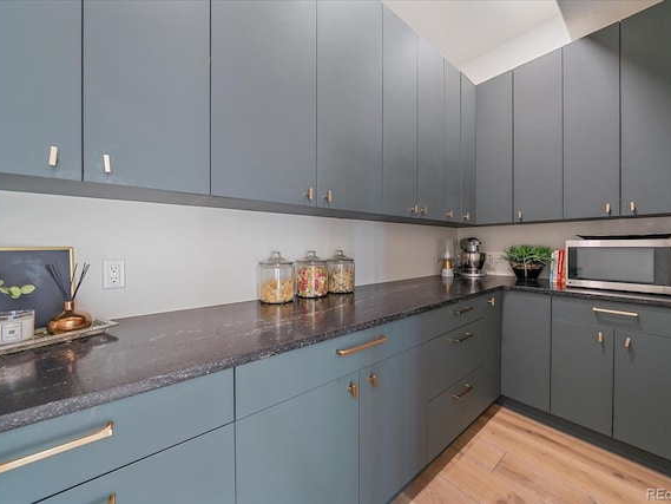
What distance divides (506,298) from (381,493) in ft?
4.91

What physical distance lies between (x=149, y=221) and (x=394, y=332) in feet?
3.73

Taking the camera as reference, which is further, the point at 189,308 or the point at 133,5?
the point at 189,308

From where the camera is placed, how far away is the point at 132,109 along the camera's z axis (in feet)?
3.02

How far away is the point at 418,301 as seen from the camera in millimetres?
1500

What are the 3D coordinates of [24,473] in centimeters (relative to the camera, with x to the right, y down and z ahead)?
(-57, 41, 56)

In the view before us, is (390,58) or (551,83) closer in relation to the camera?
(390,58)

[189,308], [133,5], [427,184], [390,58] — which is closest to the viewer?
[133,5]

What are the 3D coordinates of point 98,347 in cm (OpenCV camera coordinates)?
(-70, 28, 89)

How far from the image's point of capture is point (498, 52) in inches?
108

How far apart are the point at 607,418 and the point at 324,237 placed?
77.7 inches

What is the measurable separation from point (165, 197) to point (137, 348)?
1.89ft

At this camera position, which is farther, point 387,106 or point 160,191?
point 387,106

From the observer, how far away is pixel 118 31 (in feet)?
2.92

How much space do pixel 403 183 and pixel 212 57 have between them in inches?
46.5

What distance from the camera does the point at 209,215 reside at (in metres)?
1.42

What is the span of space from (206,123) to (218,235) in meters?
0.55

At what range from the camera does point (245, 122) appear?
1.15 meters

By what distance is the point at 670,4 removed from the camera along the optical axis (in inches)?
63.9

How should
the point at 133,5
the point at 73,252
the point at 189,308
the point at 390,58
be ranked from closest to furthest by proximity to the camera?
the point at 133,5
the point at 73,252
the point at 189,308
the point at 390,58

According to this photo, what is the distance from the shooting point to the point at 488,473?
59.5 inches

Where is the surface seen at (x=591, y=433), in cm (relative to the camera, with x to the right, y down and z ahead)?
(157, 111, 174)

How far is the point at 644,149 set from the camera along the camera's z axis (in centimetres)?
173
